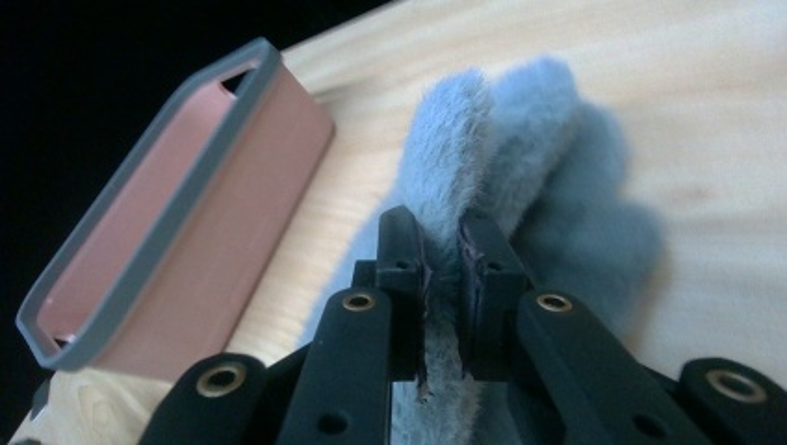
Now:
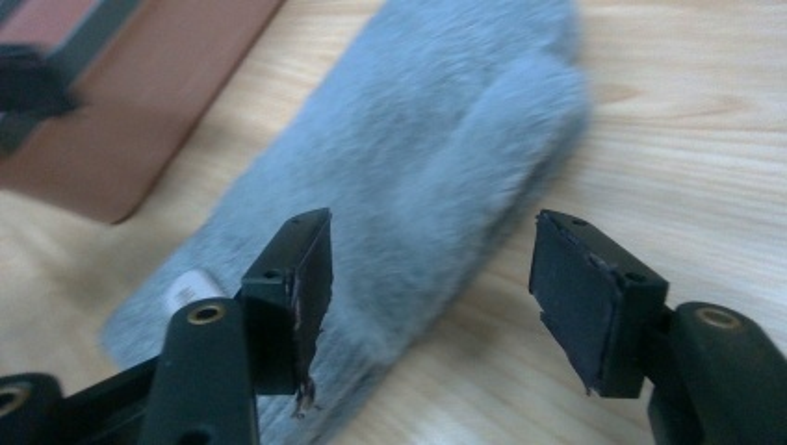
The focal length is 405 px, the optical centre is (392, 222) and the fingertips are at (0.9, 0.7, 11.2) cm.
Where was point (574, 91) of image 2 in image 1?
[650, 215]
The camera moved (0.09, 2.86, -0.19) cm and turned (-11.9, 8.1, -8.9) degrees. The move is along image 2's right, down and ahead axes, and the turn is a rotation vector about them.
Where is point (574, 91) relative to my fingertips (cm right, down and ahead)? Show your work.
Same point in image 1: (650, 215)
Lens distortion: small
Corrected for the turn = (650, 215) rotated by (11.9, -8.1, 8.9) degrees = (583, 167)
Parallax in y = 167 - 91 = 76 px
Pixels from centre = 167 - 222 = -55 px
Depth = (focal length × move down - pixels from centre × move ahead) / parallax = (405 × 2.86 - (-55) × (-0.19)) / 76 = (1158.3 - 10.45) / 76 = 1147.85 / 76 = 15.1 cm
Right of the camera = (x - centre x) × depth / focal length = (574 - 392) × 15.1 / 405 = 6.8 cm
Down from the camera = (y - centre y) × depth / focal length = (91 - 222) × 15.1 / 405 = -4.9 cm
Offset = (right, down, depth) - fingertips = (6.8, -4.9, 15.1) - (0.9, 0.7, 11.2) = (5.9, -5.6, 3.9) cm
Is that point where the fingertips would close? no
